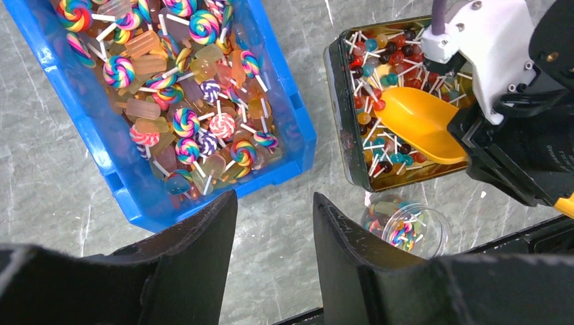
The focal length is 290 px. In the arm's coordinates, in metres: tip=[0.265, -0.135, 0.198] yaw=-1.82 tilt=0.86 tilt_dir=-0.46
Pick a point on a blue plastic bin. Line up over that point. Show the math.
Blue plastic bin: at (140, 194)
Going straight down, the gripper lands at: (245, 173)
Error right in the picture ≈ -0.085 m
Error up in the picture ≈ -0.010 m
Picture right, in the arm's axes = (cos(yaw), sin(yaw)) = (cos(-1.82), sin(-1.82)) = (-0.247, -0.969)
Picture up, in the arm's axes = (-sin(yaw), cos(yaw)) = (0.969, -0.247)
Move = error right · picture right + error up · picture up = -0.085 · (-0.247, -0.969) + (-0.010) · (0.969, -0.247) = (0.011, 0.085) m
New position = tip + move = (0.265, -0.135) + (0.011, 0.085) = (0.276, -0.050) m
Distance to move = √(0.011² + 0.085²) = 0.086 m
Lined up before moving (within 0.02 m)? 0.086 ≥ 0.02, so no
